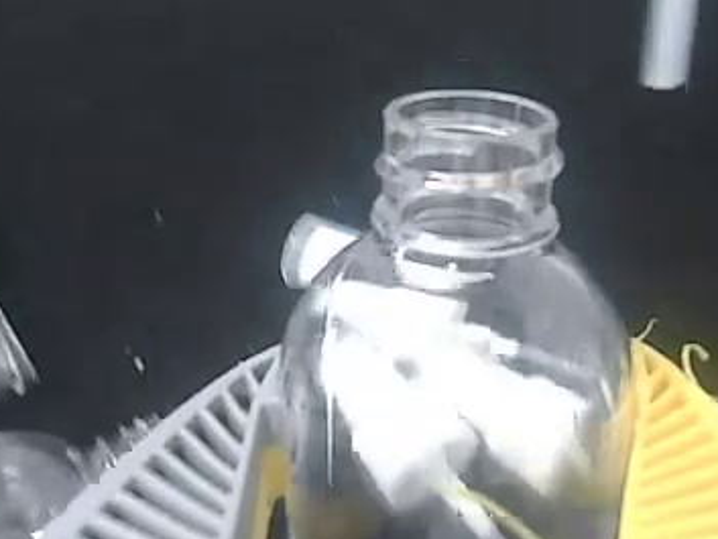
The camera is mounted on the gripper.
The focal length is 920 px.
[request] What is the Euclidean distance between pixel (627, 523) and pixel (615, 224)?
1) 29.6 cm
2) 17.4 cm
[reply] 2
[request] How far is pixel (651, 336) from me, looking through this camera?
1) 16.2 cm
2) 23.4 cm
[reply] 2
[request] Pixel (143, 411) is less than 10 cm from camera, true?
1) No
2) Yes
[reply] 1
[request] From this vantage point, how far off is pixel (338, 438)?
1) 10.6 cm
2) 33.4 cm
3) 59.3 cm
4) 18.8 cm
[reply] 1
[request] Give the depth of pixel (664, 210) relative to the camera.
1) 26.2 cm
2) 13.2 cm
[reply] 1
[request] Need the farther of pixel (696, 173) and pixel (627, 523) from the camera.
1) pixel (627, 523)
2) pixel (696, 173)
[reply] 2
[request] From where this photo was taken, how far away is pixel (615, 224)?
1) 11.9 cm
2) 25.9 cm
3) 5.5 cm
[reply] 2
